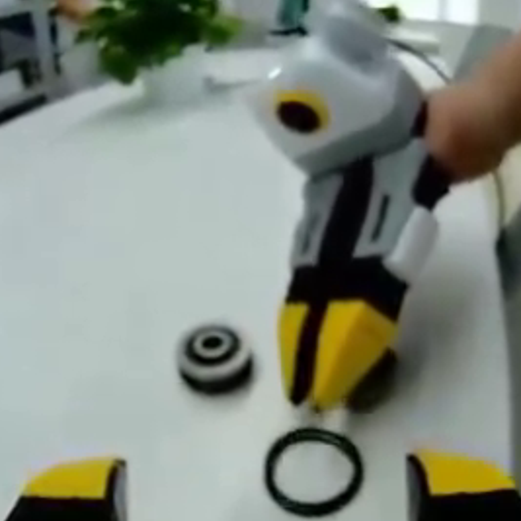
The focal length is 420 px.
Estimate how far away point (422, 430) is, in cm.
18.7
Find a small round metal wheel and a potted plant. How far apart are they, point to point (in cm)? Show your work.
Small round metal wheel: at (213, 354), depth ≈ 21.6 cm
Potted plant: at (153, 32), depth ≈ 70.6 cm
Offset in the image plane ≈ 54.7 cm
Depth offset = 70.6 - 21.6 = 49.0 cm
Straight-line distance = √(offset in the image plane² + depth offset²) = √(54.7² + 49.0²) = 73.4 cm
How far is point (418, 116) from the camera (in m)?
0.196
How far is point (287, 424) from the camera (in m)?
0.199
